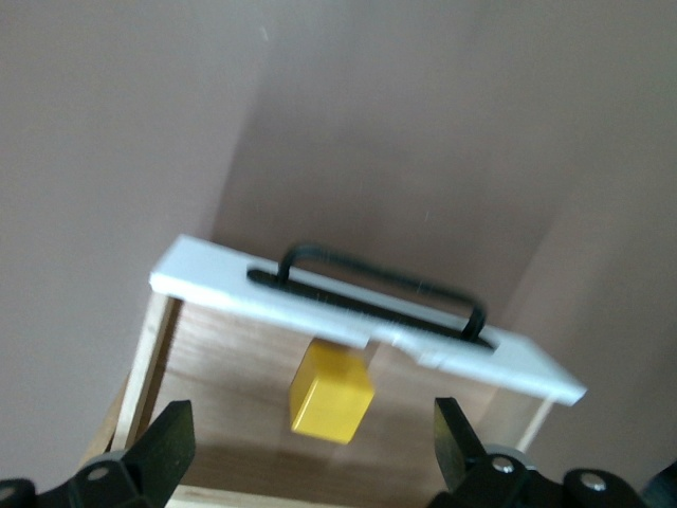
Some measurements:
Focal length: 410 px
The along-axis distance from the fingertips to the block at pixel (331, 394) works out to 12.9 cm.
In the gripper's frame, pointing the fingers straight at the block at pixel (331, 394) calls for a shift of 0.5 cm to the right and 5.7 cm down.
